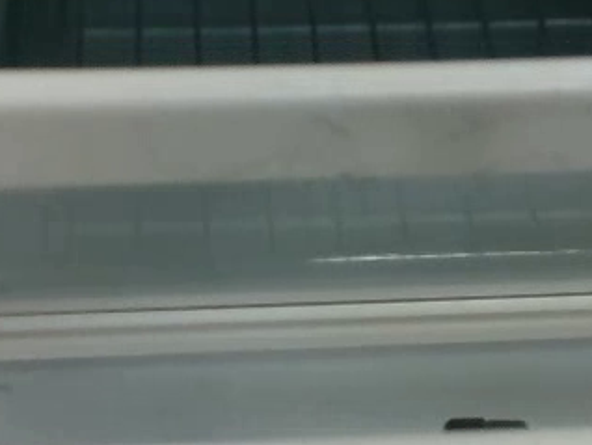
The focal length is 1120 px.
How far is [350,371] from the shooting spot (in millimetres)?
396

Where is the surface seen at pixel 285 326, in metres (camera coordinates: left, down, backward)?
(0.003, 0.035, -0.377)

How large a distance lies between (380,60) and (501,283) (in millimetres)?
158

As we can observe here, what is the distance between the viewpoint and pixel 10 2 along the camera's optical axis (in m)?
0.512

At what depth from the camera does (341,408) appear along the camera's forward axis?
0.387 meters

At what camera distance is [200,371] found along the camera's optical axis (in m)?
0.396

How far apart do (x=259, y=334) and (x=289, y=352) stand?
2.1 centimetres

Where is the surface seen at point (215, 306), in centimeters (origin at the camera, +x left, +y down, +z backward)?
(2.7, 2.8, -37.4)

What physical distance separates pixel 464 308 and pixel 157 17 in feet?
0.706

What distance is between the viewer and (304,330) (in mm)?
379

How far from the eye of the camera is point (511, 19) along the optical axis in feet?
1.693

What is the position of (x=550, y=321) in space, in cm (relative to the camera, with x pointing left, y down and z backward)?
(-8.7, 3.4, -38.5)

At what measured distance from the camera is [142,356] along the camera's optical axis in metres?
0.391

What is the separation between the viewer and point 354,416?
1.264 ft

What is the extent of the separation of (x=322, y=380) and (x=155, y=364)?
0.060 meters

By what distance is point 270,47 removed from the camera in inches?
19.66
